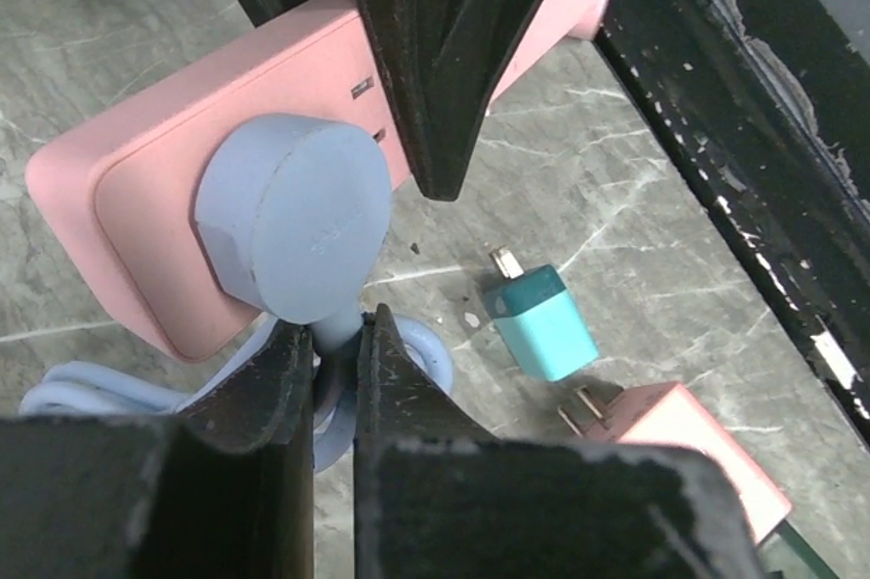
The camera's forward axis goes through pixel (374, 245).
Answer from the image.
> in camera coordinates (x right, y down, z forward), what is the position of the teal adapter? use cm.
6.5, 2.6, 25.2
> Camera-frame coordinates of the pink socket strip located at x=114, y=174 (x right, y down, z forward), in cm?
-4.1, -1.1, 9.5
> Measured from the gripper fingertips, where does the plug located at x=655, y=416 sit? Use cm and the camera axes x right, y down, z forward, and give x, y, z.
11.3, 4.8, 8.2
